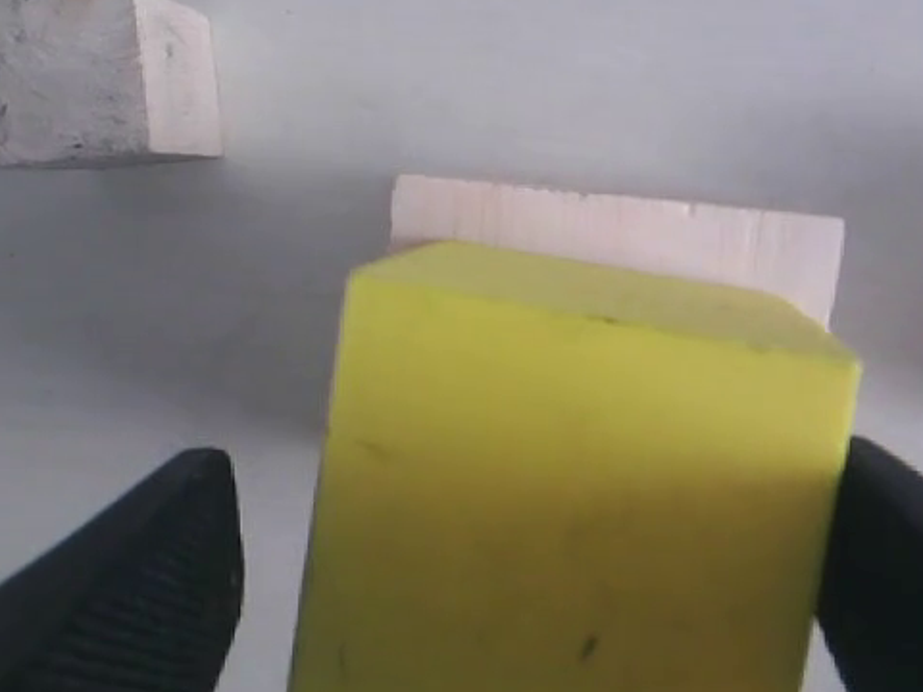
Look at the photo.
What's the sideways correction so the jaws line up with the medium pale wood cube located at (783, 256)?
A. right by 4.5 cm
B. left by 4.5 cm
A.
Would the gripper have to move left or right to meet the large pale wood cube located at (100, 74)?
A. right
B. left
B.
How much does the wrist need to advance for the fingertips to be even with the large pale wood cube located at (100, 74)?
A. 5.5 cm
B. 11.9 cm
B.
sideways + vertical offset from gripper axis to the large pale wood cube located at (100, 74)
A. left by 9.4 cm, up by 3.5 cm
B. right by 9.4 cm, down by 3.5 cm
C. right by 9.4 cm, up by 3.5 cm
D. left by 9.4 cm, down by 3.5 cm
A.
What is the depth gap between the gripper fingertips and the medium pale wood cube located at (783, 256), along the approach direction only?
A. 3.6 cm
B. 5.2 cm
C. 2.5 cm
B.
